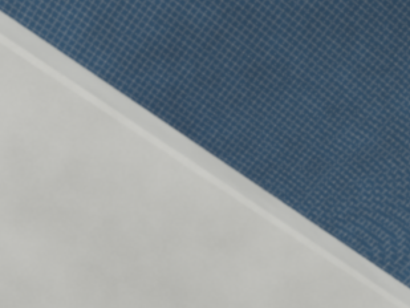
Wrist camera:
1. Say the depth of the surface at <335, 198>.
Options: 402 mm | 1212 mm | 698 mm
1212 mm
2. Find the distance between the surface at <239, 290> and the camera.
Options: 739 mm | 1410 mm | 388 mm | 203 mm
203 mm
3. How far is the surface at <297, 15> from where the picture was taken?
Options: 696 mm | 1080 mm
1080 mm
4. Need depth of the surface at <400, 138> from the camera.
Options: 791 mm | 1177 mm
1177 mm
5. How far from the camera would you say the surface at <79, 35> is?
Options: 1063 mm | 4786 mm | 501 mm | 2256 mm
1063 mm
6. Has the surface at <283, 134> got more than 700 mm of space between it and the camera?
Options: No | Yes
Yes
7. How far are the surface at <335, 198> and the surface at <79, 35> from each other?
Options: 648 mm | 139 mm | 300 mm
648 mm
